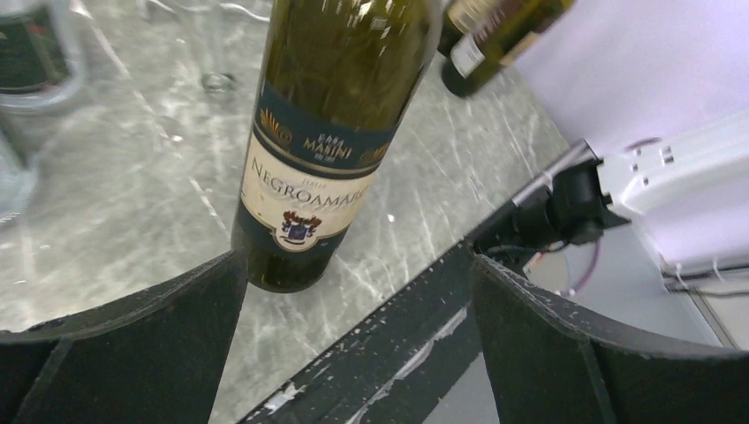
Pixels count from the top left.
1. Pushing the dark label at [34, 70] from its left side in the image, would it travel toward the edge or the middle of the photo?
the middle
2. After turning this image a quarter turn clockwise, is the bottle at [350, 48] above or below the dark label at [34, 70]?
below
